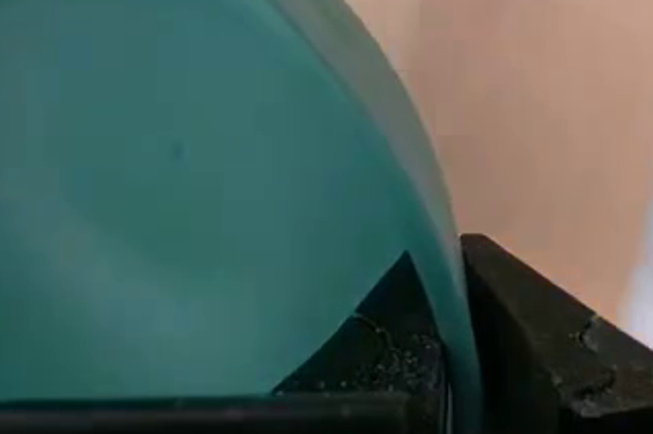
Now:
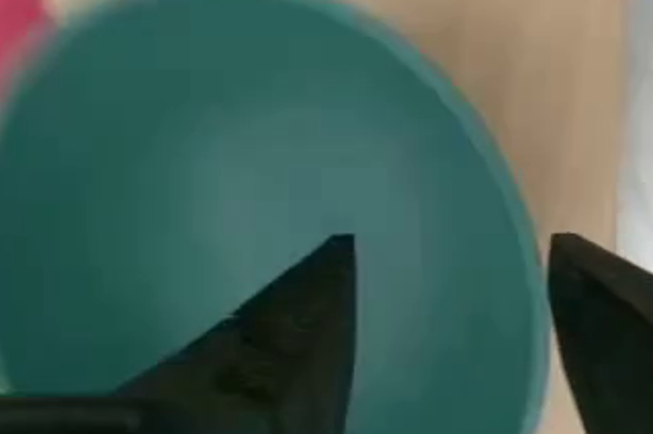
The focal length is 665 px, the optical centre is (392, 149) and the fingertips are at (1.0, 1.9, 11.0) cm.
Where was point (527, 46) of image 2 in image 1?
[537, 180]
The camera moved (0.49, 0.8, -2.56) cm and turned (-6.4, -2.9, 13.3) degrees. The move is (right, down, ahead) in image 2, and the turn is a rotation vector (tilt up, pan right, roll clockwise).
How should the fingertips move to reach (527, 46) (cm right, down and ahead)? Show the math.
Same point in image 1: (537, 180)
Lens distortion: small
Corrected for the turn = (537, 180) rotated by (6.4, 2.9, -13.3) degrees = (568, 67)
Disparity in x = 568 - 527 = 41 px
Pixels from centre = 568 - 392 = 176 px
Depth = (focal length * move right - pixels from centre * move ahead) / disparity = (665 * 0.49 - 176 * (-2.56)) / 41 = (325.85 - (-450.56)) / 41 = 776.41 / 41 = 18.9 cm
Right of the camera = (x - centre x) * depth / focal length = (527 - 392) * 18.9 / 665 = 3.8 cm
Down from the camera = (y - centre y) * depth / focal length = (46 - 149) * 18.9 / 665 = -2.9 cm
Offset = (right, down, depth) - fingertips = (3.8, -2.9, 18.9) - (1.0, 1.9, 11.0) = (2.8, -4.8, 7.9) cm
Is that point where the fingertips would close? no
